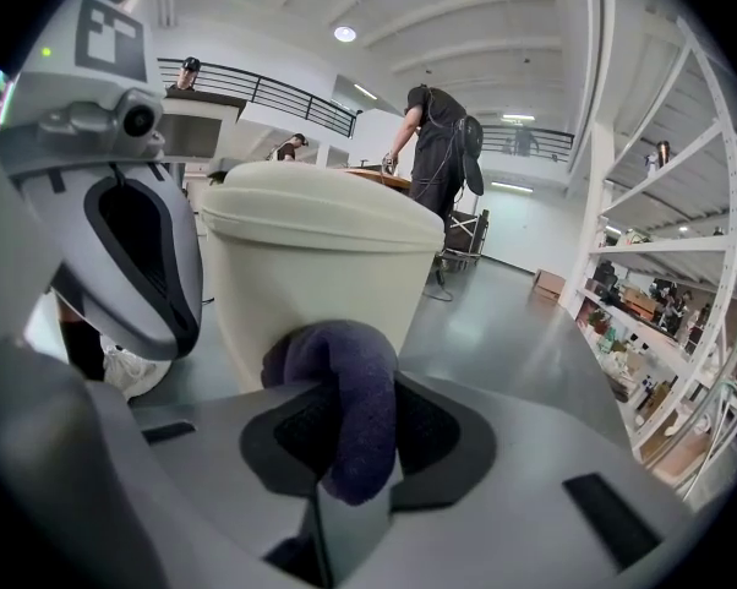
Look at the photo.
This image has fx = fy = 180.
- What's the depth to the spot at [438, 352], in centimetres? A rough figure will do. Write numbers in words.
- sixty-four centimetres
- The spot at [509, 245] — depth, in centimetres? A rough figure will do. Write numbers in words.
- four hundred thirty-three centimetres
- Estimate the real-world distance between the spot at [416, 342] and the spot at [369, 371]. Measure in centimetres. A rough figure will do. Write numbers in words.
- sixty-four centimetres
